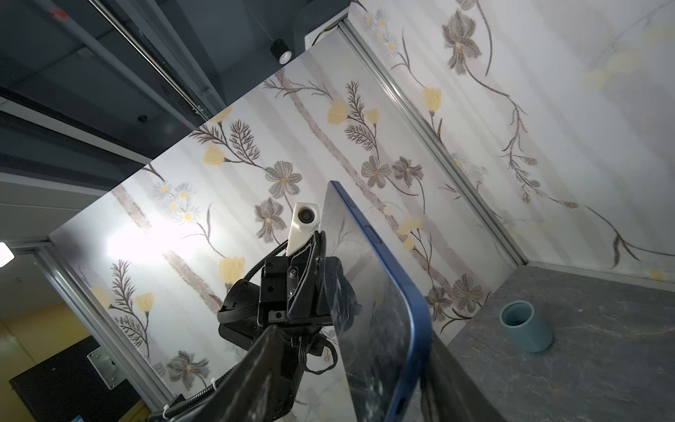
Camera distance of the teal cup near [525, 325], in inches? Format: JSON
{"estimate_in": 20.0}
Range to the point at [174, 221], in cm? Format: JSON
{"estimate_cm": 67.4}
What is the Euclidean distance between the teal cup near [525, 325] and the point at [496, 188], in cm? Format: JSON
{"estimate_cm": 35.9}
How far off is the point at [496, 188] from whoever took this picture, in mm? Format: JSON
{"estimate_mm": 715}
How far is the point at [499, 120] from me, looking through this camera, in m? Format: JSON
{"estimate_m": 0.578}
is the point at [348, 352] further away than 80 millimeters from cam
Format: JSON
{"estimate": true}
